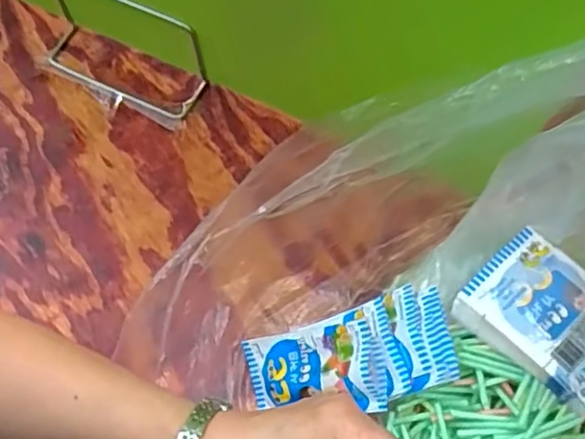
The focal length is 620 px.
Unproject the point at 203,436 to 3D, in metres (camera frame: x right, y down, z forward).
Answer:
(-0.044, 0.108, 0.300)

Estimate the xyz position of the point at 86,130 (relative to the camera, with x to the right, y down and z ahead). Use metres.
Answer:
(-0.186, -0.080, 0.556)

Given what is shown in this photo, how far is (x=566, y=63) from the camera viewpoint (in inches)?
11.33

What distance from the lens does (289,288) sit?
480 millimetres

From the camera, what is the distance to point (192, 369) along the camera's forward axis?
1.463 feet

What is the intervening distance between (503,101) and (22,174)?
40.6cm

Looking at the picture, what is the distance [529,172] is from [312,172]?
13.7 cm

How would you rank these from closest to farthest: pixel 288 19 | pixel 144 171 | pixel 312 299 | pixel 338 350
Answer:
pixel 338 350 < pixel 312 299 < pixel 144 171 < pixel 288 19

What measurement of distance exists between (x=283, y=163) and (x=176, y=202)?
0.163 metres

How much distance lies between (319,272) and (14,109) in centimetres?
32.4

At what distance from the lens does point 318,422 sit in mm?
290

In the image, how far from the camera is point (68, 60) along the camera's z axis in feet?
1.943

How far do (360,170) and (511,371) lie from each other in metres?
0.164

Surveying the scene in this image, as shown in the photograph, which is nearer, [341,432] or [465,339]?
[341,432]

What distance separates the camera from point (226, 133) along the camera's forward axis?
21.62 inches

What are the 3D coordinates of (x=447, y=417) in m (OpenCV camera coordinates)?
(0.102, 0.131, 0.407)

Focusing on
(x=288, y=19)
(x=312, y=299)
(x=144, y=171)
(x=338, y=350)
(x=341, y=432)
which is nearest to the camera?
(x=341, y=432)

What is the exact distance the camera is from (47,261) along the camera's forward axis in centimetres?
50.0

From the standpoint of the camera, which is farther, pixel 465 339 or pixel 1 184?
pixel 1 184

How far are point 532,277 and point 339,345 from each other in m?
0.131

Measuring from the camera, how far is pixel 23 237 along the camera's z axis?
51.2 cm

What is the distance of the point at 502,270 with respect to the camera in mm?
405
